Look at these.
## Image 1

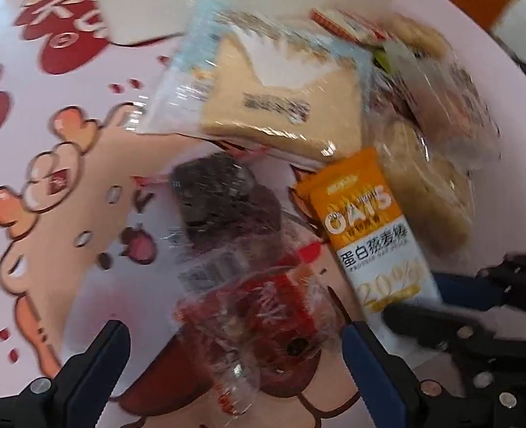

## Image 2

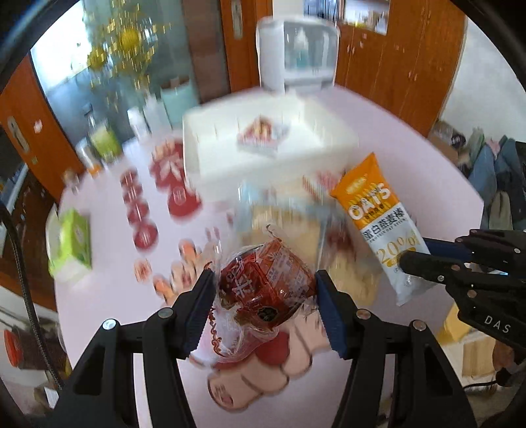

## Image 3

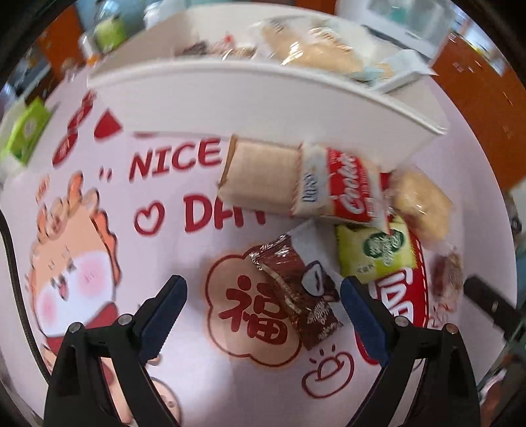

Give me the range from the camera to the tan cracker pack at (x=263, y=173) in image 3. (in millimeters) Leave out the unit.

150

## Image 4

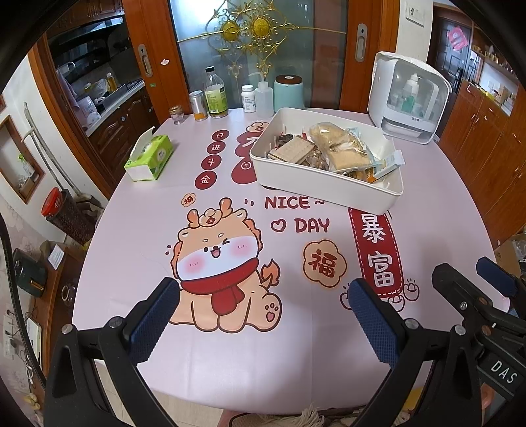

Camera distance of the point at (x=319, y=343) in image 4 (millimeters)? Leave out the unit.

263

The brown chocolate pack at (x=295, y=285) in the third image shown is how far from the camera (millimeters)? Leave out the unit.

126

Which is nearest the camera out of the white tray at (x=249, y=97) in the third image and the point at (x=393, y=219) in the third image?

white tray at (x=249, y=97) in the third image

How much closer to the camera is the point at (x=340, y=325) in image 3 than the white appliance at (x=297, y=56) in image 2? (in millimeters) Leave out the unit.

356

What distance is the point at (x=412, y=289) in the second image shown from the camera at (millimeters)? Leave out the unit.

117

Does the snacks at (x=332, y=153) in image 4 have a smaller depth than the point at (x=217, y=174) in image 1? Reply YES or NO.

NO

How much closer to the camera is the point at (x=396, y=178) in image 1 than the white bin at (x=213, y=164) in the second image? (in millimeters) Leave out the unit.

260

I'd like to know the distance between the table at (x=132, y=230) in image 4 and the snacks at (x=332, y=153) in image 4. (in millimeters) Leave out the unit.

484

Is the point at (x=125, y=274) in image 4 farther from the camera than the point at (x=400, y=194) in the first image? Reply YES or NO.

YES

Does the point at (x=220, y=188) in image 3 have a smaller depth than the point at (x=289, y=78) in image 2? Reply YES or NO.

YES

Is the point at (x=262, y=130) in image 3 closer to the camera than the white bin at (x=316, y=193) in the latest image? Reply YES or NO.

YES

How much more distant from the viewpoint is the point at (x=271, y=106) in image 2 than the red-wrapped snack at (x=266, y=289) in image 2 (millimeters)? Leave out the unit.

350

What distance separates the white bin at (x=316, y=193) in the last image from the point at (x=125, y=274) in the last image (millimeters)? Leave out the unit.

432

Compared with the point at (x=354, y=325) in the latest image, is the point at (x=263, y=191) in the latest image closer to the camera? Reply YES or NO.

NO

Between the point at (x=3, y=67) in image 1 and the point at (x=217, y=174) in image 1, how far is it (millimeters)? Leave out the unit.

270

